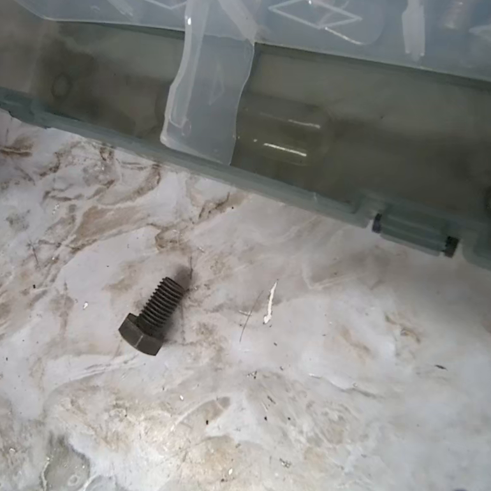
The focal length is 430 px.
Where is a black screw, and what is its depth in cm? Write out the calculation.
Location: (141, 329)
Opposite edges: (134, 346), (176, 282)
Size in the image = √((176 - 134)² + (346 - 282)²) = 77 px
Actual size ≈ 3.5 cm
Depth = focal length · actual size / size in the image = 430 · 3.5 / 77 = 19.5 cm
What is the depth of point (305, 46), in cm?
18.9
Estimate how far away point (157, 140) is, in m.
0.22
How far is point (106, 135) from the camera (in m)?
0.18
